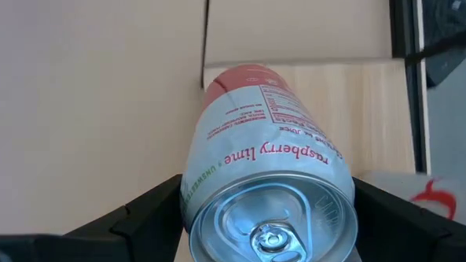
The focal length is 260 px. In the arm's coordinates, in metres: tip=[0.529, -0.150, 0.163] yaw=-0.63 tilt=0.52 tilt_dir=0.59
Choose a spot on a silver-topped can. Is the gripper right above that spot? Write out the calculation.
Silver-topped can: at (268, 189)
Where the gripper would land: (267, 185)
Offset right in the picture ≈ -0.011 m
Offset up in the picture ≈ 0.001 m
Picture right, in the arm's axes = (cos(yaw), sin(yaw)) = (cos(-0.63), sin(-0.63)) = (0.808, -0.589)
Picture up, in the arm's axes = (-sin(yaw), cos(yaw)) = (0.589, 0.808)
Move = offset right × picture right + offset up × picture up = -0.011 × (0.808, -0.589) + 0.001 × (0.589, 0.808) = (-0.008, 0.007) m
Target = tip + move = (0.529, -0.150) + (-0.008, 0.007) = (0.521, -0.143) m
Length of the move = √((-0.008)² + 0.007²) = 0.011 m
Lined up (within 0.02 m)? 0.011 < 0.02, so yes
